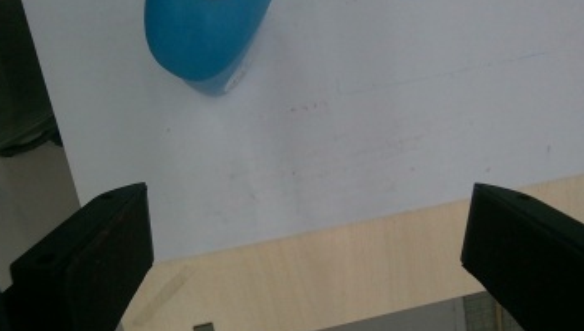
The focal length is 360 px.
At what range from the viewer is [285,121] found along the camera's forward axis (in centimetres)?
33.0

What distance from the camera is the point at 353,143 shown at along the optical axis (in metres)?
0.342

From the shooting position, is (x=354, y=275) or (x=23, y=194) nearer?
(x=354, y=275)

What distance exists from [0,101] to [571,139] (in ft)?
2.095

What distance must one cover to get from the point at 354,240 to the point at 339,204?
0.133 feet

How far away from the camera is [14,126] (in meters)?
0.450

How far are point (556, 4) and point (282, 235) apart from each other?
1.100 ft

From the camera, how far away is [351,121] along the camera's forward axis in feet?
1.113

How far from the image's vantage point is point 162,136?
31.6cm

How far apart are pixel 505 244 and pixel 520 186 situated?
0.342 m

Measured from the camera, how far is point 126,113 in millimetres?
310

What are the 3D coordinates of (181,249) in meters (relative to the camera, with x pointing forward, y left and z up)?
(0.331, 0.105, -0.079)

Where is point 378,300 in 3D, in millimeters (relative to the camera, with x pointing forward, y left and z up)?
(367, -87, -138)

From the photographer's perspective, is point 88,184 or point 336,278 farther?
point 336,278

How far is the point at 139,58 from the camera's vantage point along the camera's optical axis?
30.6 cm

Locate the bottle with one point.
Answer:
[207,30]

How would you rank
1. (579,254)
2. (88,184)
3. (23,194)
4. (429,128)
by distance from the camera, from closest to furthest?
(579,254) < (88,184) < (429,128) < (23,194)

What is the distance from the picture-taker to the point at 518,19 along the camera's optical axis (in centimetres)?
34.9
